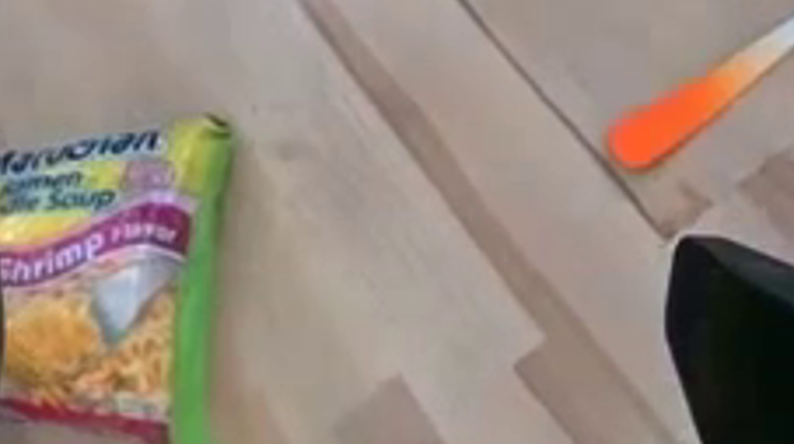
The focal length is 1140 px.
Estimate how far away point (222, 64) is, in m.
0.423
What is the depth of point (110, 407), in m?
0.349
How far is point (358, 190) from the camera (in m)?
0.379
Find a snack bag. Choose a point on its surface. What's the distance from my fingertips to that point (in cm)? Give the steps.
Where the fingertips would meet: pixel (365, 307), depth ≈ 10.9 cm
Snack bag: pixel (92, 208), depth ≈ 38.3 cm
Ahead = object depth - fingertip depth = 38.3 - 10.9 = 27.4 cm
Right of the fingertips ≈ -6.5 cm
Down from the fingertips ≈ 1.3 cm
Straight-line distance = sqrt(ahead^2 + right^2 + down^2) = sqrt(27.4^2 + (-6.5)^2 + 1.3^2) = 28.2 cm
